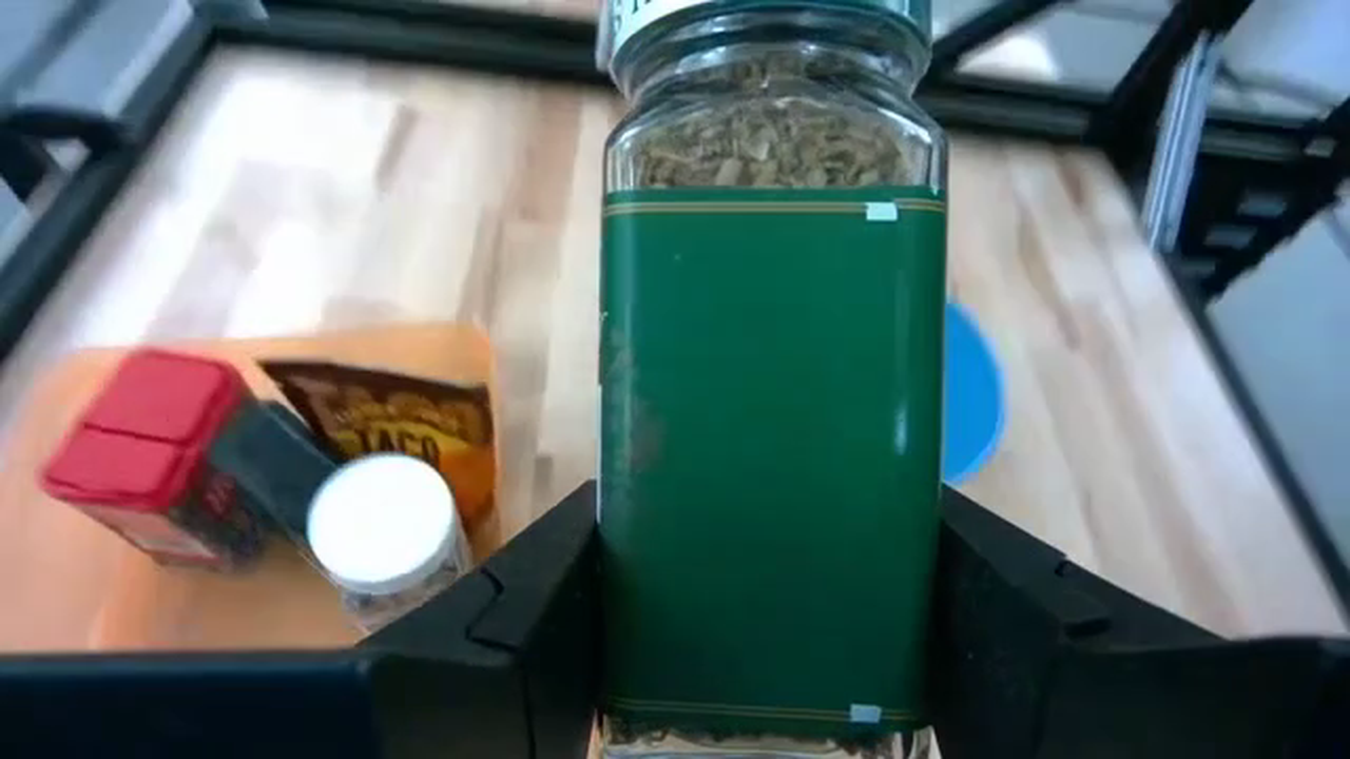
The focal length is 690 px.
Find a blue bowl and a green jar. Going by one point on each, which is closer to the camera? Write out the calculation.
Blue bowl: pixel (973, 382), depth ≈ 35.3 cm
Green jar: pixel (775, 251), depth ≈ 7.9 cm
Compare the depths: 7.9 < 35.3
Answer: green jar
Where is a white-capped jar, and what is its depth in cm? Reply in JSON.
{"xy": [387, 534], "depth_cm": 22.3}
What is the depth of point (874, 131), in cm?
7.9
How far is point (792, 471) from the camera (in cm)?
8.0
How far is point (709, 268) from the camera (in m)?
0.08
